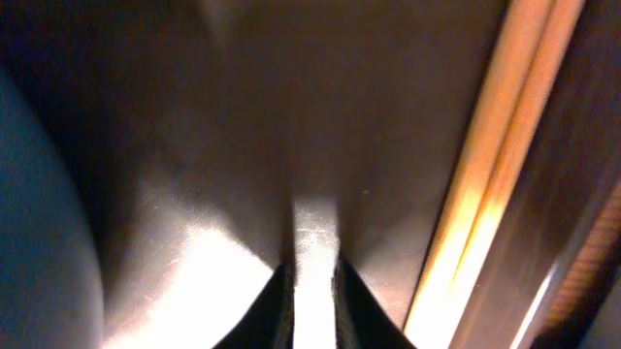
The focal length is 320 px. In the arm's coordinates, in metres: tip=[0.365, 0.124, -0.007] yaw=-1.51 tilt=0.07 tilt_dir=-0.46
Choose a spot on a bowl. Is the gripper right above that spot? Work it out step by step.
Bowl: pixel (40, 195)
Spot straight below the gripper: (306, 284)
Gap right in the picture ≈ -0.057 m
Gap up in the picture ≈ 0.039 m
Picture right, in the arm's axes = (cos(yaw), sin(yaw)) = (cos(-1.51), sin(-1.51)) = (0.061, -0.998)
Picture up, in the arm's axes = (-sin(yaw), cos(yaw)) = (0.998, 0.061)
Move = gap right · picture right + gap up · picture up = -0.057 · (0.061, -0.998) + 0.039 · (0.998, 0.061) = (0.035, 0.059) m
New position = tip + move = (0.365, 0.124) + (0.035, 0.059) = (0.400, 0.183) m
Length of the move = √(0.035² + 0.059²) = 0.069 m
Lined up (within 0.02 m)? 0.069 ≥ 0.02, so no
